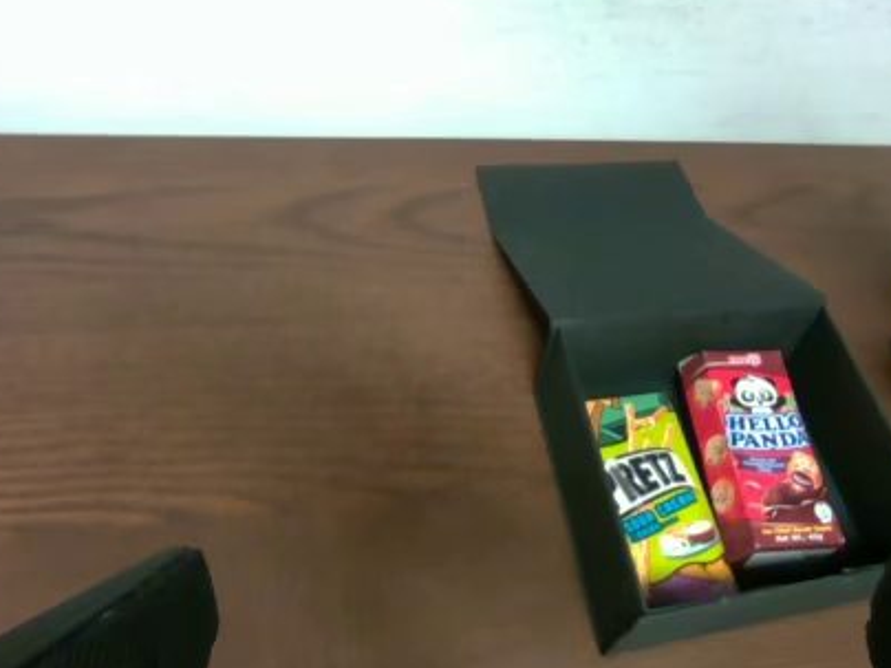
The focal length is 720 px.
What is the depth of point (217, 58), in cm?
59.6
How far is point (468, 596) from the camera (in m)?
0.42
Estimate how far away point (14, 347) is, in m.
0.47
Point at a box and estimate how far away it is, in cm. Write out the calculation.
Location: (651, 289)
Edges: (541, 417), (842, 339)
Apparent size = √((842 - 541)² + (417 - 339)²) = 311 px
True size ≈ 21.1 cm
Distance = focal length × true size / apparent size = 720 × 21.1 / 311 = 48.8 cm
